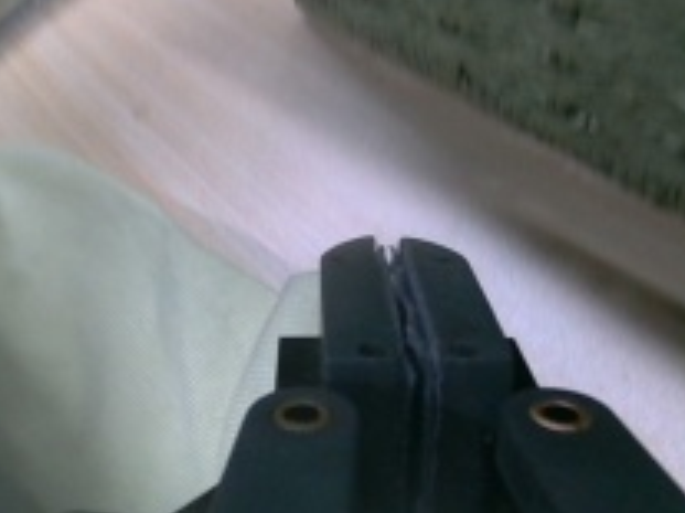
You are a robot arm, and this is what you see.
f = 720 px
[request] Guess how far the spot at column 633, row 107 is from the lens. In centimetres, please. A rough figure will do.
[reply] The spot at column 633, row 107 sits about 12 cm away.
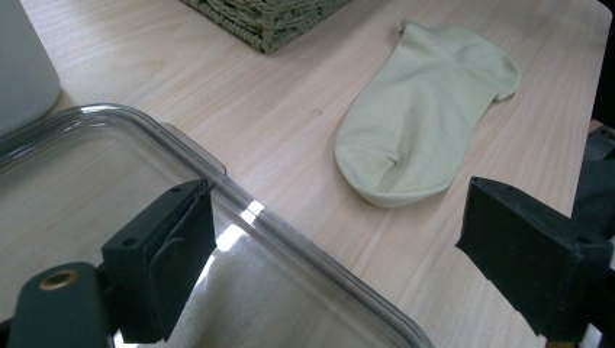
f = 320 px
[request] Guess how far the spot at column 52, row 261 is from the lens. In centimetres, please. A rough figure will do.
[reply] The spot at column 52, row 261 sits about 12 cm away.
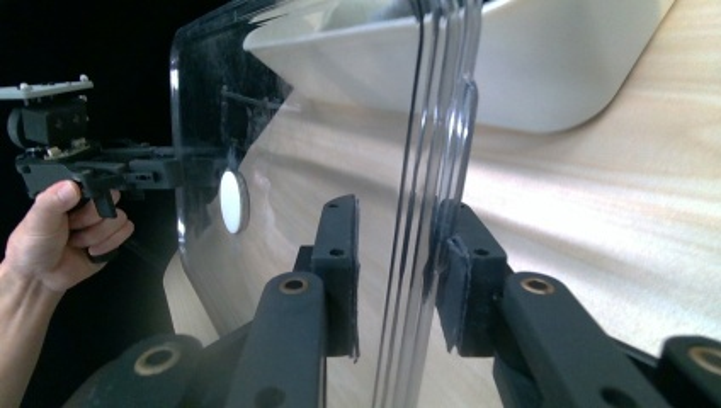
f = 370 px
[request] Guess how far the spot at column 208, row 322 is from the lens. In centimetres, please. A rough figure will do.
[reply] The spot at column 208, row 322 sits about 27 cm away.
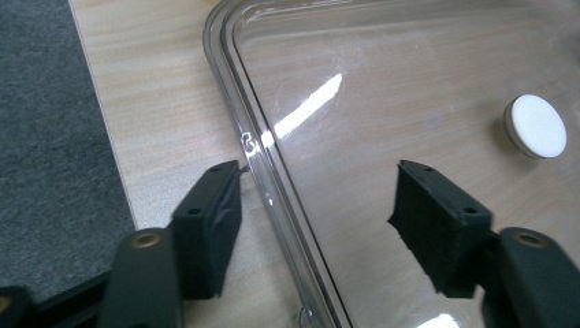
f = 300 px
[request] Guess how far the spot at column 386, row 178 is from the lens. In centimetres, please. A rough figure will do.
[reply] The spot at column 386, row 178 sits about 13 cm away.
